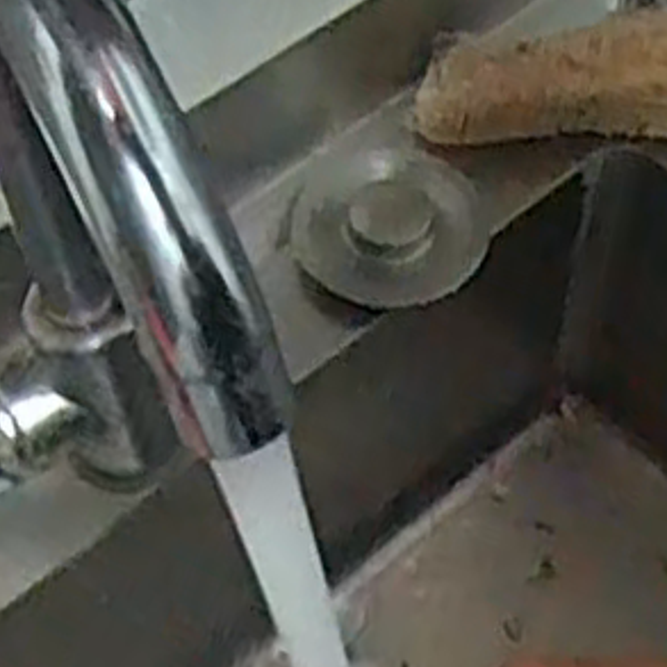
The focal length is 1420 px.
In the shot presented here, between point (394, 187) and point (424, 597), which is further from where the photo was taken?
point (424, 597)

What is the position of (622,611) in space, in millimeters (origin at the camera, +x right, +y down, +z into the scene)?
(161, 154, 795)

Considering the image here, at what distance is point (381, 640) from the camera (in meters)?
0.780

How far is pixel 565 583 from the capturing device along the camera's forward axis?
0.792 meters

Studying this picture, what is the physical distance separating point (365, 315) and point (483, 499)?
0.248m

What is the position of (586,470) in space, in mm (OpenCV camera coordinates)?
(145, 78, 815)

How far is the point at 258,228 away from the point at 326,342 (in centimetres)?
5.7

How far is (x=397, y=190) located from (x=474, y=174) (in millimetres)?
46

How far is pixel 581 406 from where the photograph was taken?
80.9cm

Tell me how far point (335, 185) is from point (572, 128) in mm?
113

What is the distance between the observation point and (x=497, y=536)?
809mm

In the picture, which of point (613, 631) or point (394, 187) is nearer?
point (394, 187)

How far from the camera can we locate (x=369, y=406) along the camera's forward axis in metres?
0.814

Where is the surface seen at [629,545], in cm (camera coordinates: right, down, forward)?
(16.9, 12.0, 81.2)

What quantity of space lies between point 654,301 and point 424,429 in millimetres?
170

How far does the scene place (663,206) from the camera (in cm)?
65.3

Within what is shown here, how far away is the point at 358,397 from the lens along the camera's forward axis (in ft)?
2.656

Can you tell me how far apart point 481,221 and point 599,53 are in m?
0.089

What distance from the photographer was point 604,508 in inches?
31.96

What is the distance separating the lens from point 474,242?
0.613 meters
